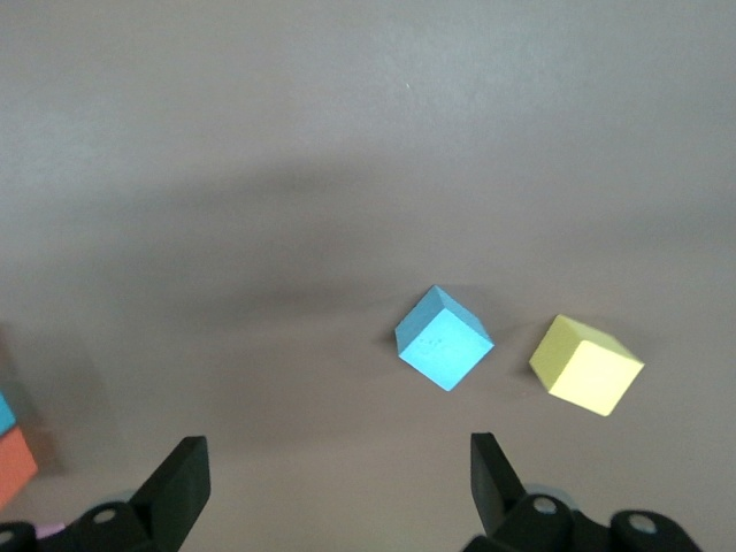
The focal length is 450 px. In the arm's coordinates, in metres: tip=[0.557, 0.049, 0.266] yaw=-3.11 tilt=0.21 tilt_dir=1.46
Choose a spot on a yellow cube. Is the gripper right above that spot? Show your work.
Yellow cube: at (581, 362)
Going straight down, the gripper lands at: (364, 250)
Offset right in the image ≈ 0.194 m
Offset up in the image ≈ -0.089 m
Image right, in the arm's axes = (cos(yaw), sin(yaw)) = (cos(-3.11), sin(-3.11)) = (-1.000, -0.032)
Image up, in the arm's axes = (-sin(yaw), cos(yaw)) = (0.032, -1.000)
Move = offset right * image right + offset up * image up = 0.194 * (-1.000, -0.032) + (-0.089) * (0.032, -1.000) = (-0.197, 0.083) m
New position = tip + move = (0.557, 0.049) + (-0.197, 0.083) = (0.360, 0.132) m
Length of the move = sqrt((-0.197)^2 + 0.083^2) = 0.214 m
Lined up (within 0.02 m)? 0.214 >= 0.02, so no
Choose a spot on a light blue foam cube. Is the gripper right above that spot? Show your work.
Light blue foam cube: at (443, 339)
Going straight down, the gripper lands at: (364, 250)
Offset right in the image ≈ 0.070 m
Offset up in the image ≈ -0.065 m
Image right, in the arm's axes = (cos(yaw), sin(yaw)) = (cos(-3.11), sin(-3.11)) = (-1.000, -0.032)
Image up, in the arm's axes = (-sin(yaw), cos(yaw)) = (0.032, -1.000)
Move = offset right * image right + offset up * image up = 0.070 * (-1.000, -0.032) + (-0.065) * (0.032, -1.000) = (-0.072, 0.063) m
New position = tip + move = (0.557, 0.049) + (-0.072, 0.063) = (0.485, 0.112) m
Length of the move = sqrt((-0.072)^2 + 0.063^2) = 0.096 m
Lined up (within 0.02 m)? 0.096 >= 0.02, so no
